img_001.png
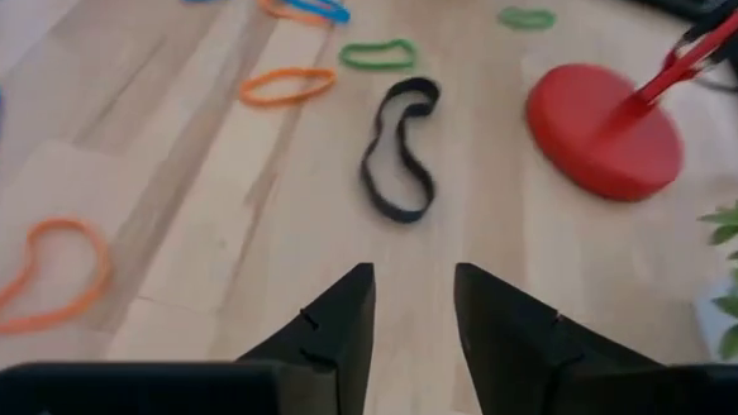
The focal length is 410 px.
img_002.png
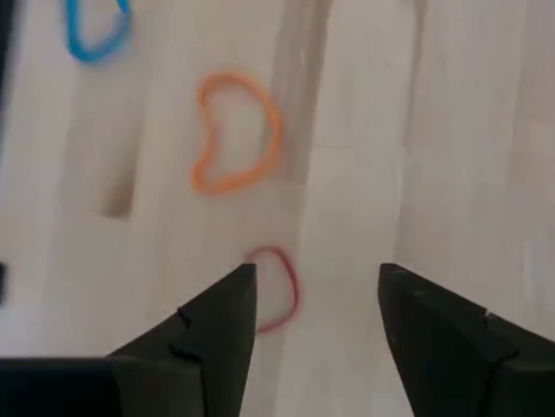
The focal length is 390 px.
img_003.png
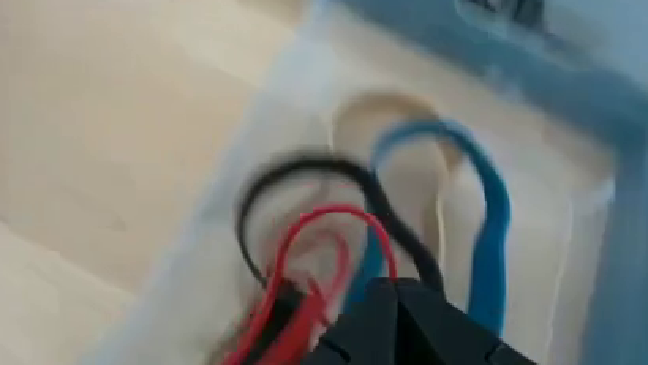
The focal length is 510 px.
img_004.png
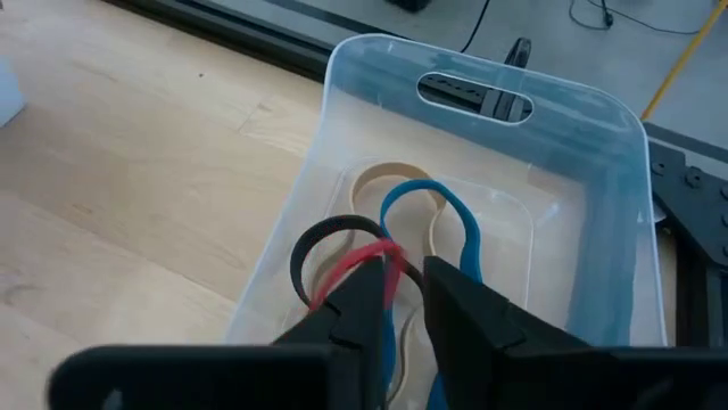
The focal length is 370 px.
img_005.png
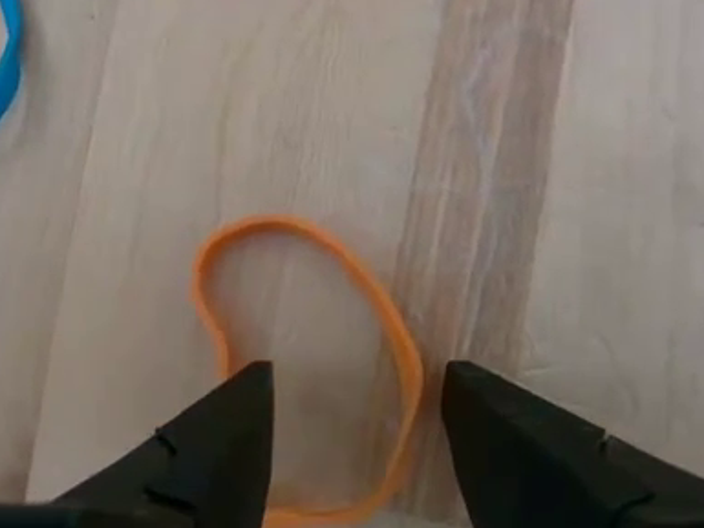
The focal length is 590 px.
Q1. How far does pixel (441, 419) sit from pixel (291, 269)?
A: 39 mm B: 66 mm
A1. A: 39 mm

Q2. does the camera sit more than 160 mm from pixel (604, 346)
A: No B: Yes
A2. A: No

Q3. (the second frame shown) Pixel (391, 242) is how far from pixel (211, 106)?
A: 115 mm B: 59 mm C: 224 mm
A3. A: 115 mm

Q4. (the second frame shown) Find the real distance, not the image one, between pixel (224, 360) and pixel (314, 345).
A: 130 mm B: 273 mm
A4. A: 130 mm

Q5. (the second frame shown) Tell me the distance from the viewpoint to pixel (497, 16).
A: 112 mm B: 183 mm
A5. B: 183 mm

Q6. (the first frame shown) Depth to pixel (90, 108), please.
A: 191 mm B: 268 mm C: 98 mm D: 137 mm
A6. B: 268 mm

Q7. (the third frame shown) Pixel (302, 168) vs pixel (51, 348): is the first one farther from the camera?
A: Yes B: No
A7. A: Yes

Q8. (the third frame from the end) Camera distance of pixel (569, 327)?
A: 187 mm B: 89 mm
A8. A: 187 mm

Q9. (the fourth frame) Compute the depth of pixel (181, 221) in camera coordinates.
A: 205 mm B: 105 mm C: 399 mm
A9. A: 205 mm

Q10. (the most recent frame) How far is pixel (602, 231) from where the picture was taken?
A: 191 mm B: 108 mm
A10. B: 108 mm

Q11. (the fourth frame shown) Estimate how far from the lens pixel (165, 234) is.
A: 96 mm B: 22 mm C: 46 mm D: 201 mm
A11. D: 201 mm

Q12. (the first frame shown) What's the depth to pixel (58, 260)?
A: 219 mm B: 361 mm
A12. A: 219 mm

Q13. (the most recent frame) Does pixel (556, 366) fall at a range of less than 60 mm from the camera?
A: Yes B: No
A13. B: No

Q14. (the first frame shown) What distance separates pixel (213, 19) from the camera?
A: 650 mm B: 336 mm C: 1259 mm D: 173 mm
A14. B: 336 mm

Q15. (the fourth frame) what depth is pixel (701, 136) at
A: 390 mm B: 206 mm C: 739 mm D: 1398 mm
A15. D: 1398 mm

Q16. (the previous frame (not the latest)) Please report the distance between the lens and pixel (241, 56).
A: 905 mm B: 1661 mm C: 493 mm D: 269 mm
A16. D: 269 mm

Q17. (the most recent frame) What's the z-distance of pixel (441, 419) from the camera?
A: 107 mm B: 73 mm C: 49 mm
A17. A: 107 mm

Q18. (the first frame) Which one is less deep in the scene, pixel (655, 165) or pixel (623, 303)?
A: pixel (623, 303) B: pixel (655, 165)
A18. A: pixel (623, 303)

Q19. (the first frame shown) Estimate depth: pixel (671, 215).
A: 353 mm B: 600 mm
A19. A: 353 mm

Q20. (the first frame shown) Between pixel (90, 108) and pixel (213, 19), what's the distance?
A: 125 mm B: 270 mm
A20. A: 125 mm

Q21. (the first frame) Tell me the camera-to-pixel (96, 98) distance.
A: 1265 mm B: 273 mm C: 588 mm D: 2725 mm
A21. B: 273 mm

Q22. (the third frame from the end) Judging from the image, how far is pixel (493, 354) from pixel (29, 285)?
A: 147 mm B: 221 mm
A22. A: 147 mm

